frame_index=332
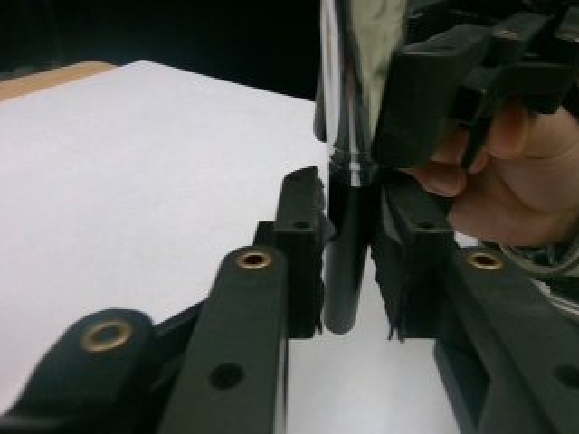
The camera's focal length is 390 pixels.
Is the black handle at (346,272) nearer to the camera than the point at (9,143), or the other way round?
The black handle at (346,272).

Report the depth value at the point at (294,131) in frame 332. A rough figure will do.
Around 0.46 m.

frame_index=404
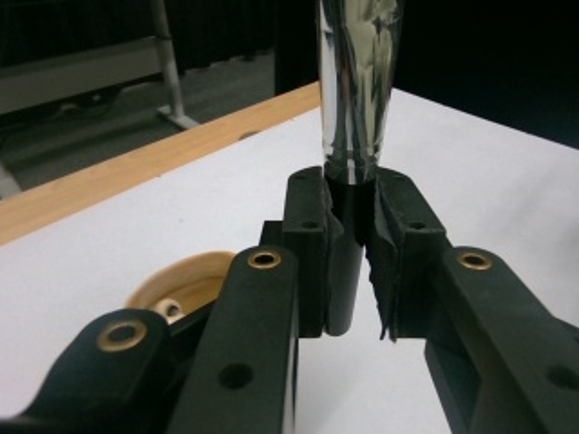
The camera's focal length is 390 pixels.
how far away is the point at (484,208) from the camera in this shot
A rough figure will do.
Around 0.39 m.

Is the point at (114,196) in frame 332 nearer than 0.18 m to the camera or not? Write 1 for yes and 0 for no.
0

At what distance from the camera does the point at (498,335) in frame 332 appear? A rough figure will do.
Around 0.05 m.

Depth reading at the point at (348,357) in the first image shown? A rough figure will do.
Around 0.22 m.

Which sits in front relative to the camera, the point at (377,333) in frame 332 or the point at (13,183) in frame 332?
The point at (377,333) in frame 332.

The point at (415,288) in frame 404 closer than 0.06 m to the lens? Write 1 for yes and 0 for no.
0

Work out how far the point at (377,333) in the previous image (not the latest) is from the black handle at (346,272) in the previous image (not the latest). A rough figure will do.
Around 0.14 m.

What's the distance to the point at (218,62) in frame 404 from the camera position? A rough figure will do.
Around 2.56 m.

